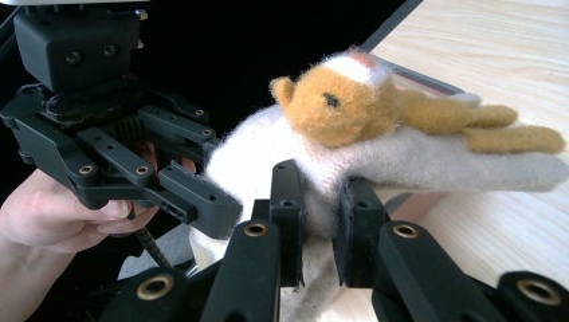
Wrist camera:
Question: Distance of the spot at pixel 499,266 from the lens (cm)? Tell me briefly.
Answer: The distance between the lens and the spot at pixel 499,266 is 25.3 centimeters.

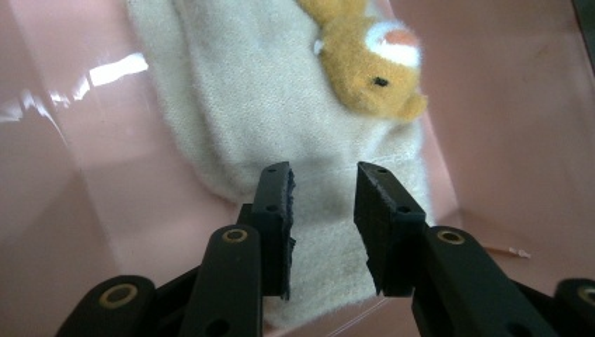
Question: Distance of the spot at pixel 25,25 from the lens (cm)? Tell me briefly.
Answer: The distance between the lens and the spot at pixel 25,25 is 12.1 centimeters.

